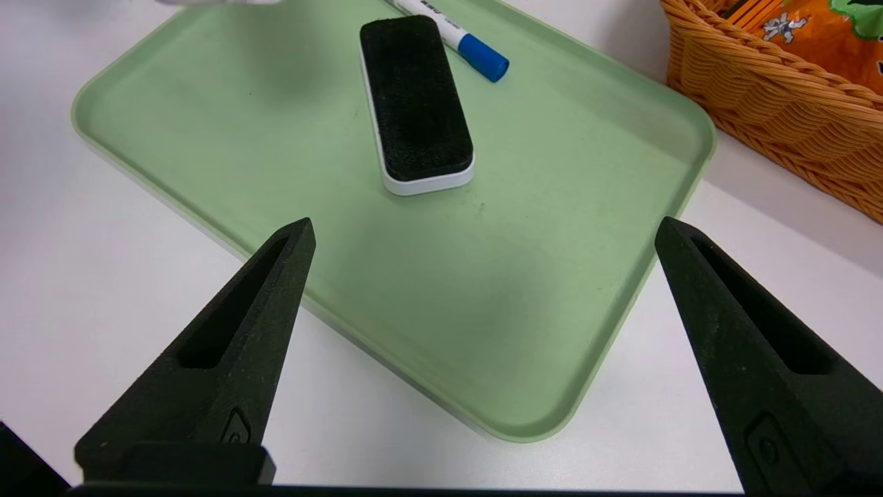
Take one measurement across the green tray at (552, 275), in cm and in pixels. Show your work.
Physical size ≈ 38.6 cm
Edges: (154, 30), (639, 293)
Apparent size = √((639 - 154)² + (293 - 30)²) = 552 px
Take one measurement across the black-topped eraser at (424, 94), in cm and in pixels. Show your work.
Physical size ≈ 5.4 cm
Edges: (372, 106), (456, 88)
Apparent size = √((456 - 372)² + (106 - 88)²) = 86 px
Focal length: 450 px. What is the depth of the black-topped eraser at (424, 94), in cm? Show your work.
Distance = focal length × physical size / apparent size = 450 × 5.4 / 86 = 28.3 cm
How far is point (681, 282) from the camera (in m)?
0.104
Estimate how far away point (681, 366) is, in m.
0.260
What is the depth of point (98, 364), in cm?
25.3
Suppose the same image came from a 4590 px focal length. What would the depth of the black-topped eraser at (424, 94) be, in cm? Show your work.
Distance = focal length × physical size / apparent size = 4590 × 5.4 / 86 = 288.2 cm
